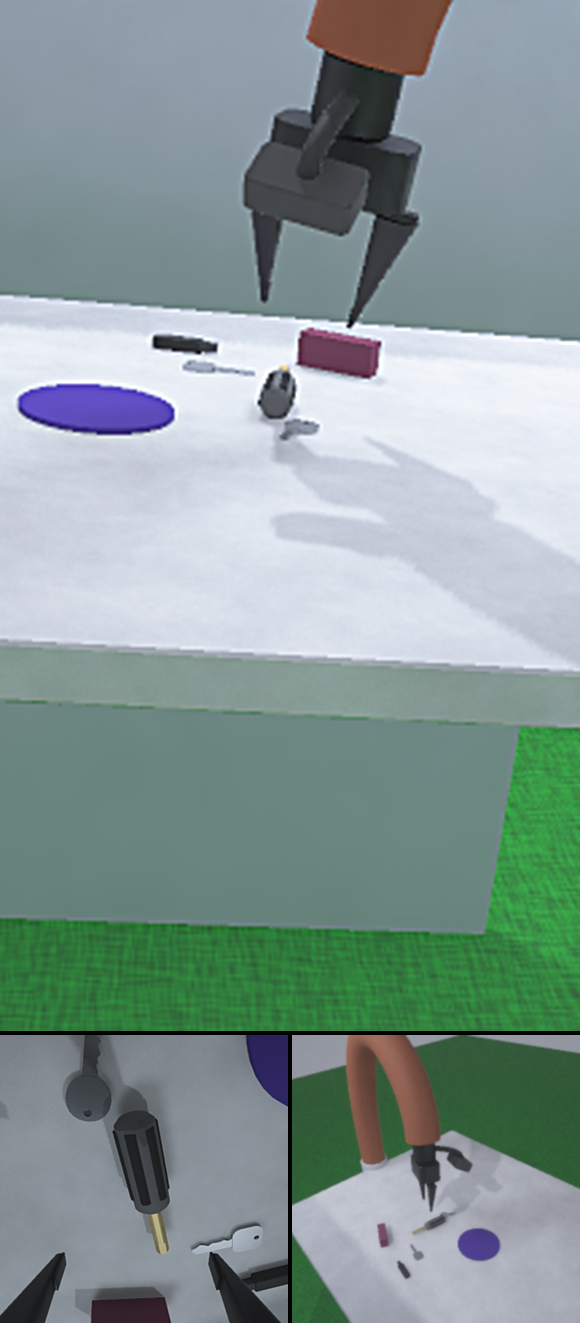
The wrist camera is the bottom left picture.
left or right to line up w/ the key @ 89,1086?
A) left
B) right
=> A) left
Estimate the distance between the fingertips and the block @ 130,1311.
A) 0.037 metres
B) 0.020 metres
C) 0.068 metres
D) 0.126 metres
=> D) 0.126 metres
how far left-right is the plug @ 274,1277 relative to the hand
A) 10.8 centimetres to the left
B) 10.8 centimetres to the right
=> B) 10.8 centimetres to the right
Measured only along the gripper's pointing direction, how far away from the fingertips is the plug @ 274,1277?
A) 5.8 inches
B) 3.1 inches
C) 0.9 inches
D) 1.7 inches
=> B) 3.1 inches
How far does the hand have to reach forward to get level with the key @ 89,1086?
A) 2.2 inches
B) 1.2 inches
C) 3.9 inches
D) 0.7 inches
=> A) 2.2 inches
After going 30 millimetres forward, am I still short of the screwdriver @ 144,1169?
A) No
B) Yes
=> B) Yes
